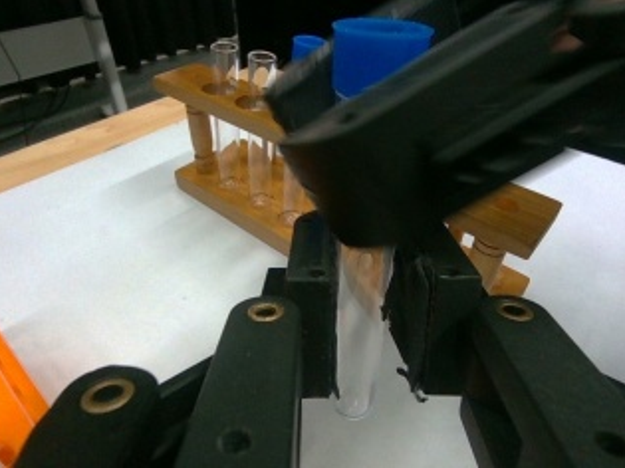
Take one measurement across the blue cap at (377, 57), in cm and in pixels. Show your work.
True size ≈ 1.2 cm
Endpoints: (334, 57), (415, 57)
Size in the image = 415 - 334 = 81 px
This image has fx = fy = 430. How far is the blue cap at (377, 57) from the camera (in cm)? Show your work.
Depth = focal length · true size / size in the image = 430 · 1.2 / 81 = 6.4 cm
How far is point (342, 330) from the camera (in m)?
0.09
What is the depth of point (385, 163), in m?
0.06
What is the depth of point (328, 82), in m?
0.09
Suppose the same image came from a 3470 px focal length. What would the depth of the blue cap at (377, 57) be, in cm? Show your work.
Depth = focal length · true size / size in the image = 3470 · 1.2 / 81 = 51.4 cm
